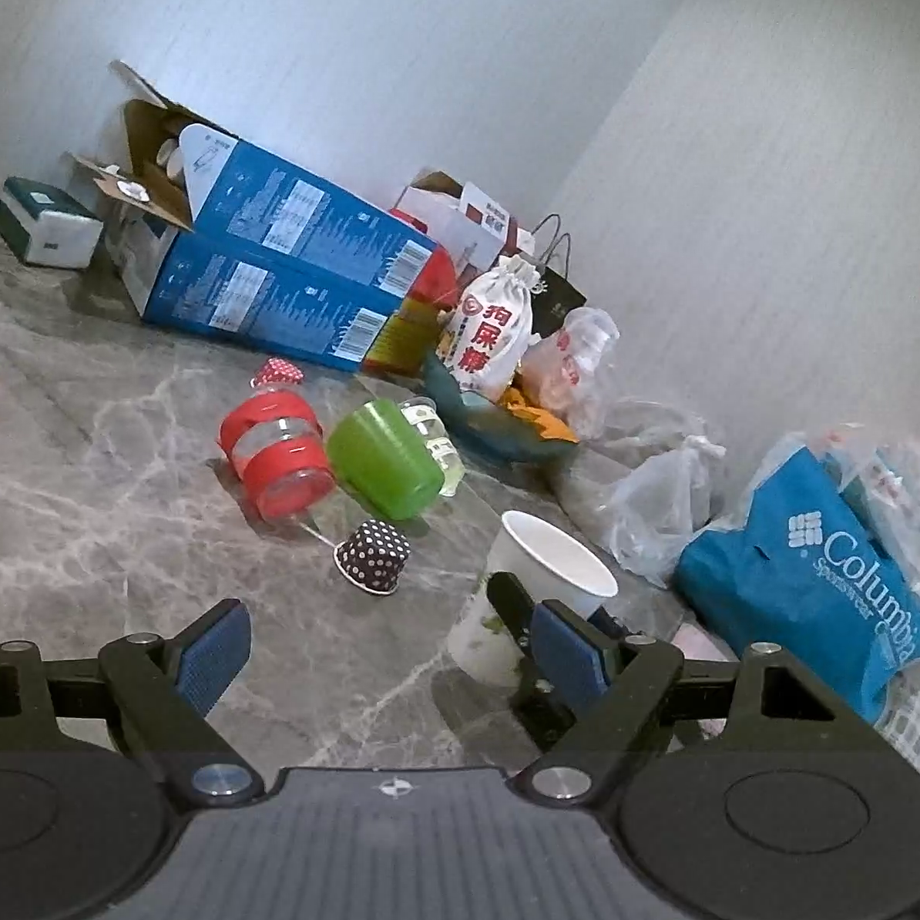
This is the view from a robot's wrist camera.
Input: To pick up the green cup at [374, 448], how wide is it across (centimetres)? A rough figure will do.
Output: about 7 centimetres
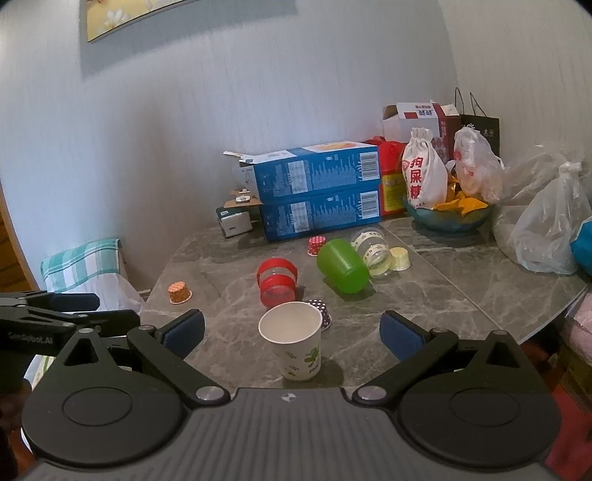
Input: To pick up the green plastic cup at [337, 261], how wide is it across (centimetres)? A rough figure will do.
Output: about 6 centimetres
